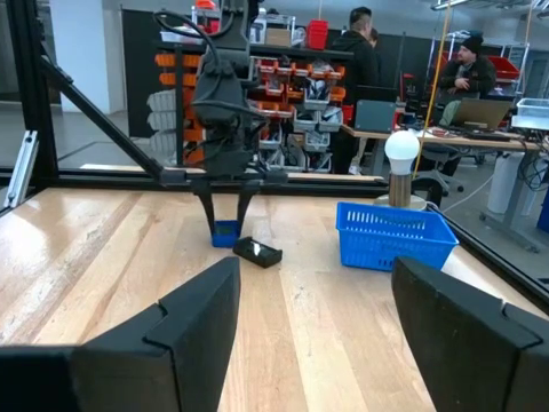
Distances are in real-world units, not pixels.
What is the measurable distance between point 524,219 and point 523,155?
29.03 inches

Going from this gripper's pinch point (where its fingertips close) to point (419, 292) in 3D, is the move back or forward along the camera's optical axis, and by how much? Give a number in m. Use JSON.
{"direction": "back", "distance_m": 0.021}

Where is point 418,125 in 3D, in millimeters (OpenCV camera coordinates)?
(1024, -576, 2643)

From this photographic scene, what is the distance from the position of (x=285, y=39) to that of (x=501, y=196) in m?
2.173

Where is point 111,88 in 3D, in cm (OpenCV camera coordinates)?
(-200.0, -143.8, 456.1)

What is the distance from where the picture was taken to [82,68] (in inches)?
175.89

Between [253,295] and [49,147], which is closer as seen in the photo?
[253,295]

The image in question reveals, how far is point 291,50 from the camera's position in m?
2.194

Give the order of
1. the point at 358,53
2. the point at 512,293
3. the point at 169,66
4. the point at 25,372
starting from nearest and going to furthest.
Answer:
the point at 25,372
the point at 512,293
the point at 358,53
the point at 169,66

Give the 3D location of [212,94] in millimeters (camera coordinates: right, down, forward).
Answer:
(-76, -135, 451)

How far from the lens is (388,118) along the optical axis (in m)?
2.305

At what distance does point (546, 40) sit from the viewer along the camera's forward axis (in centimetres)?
426.9

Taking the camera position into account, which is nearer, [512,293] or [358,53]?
[512,293]

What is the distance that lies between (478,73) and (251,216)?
2840 mm

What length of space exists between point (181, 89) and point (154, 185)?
229.8 cm

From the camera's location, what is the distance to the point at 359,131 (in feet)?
7.489

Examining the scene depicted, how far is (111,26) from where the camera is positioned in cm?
442.3

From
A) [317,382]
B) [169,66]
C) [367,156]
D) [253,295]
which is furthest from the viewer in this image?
[169,66]

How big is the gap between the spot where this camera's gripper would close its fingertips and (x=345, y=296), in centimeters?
32.8

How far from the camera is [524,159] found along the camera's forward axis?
2730 mm

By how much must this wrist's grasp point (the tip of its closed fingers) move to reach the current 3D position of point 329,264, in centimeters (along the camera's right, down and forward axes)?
(6.2, 5.8, 38.2)

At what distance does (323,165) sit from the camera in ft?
8.179

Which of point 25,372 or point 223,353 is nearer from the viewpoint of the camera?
point 25,372

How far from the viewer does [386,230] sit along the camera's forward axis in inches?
22.09

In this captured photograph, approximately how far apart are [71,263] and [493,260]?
564 mm

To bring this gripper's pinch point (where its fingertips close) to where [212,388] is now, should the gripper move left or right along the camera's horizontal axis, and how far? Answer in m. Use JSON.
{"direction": "left", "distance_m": 0.025}

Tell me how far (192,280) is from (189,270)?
38.3 cm
